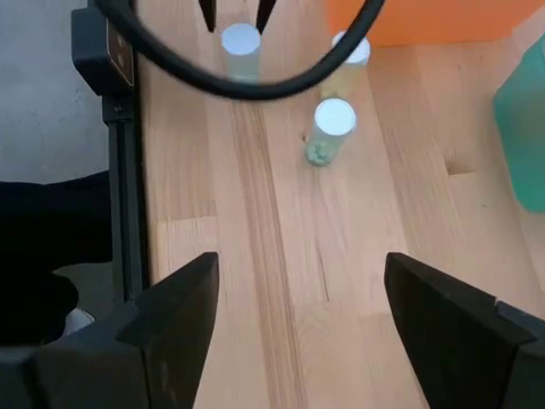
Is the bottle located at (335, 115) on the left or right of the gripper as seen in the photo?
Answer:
right
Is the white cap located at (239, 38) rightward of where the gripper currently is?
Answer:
No.
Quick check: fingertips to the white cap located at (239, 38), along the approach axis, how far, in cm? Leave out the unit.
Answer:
18.0
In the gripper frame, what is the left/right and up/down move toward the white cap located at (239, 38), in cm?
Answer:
left by 3.6 / up by 7.5
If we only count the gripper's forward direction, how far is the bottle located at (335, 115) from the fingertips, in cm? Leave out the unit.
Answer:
15.0
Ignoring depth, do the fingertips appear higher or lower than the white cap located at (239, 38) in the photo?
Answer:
Lower.
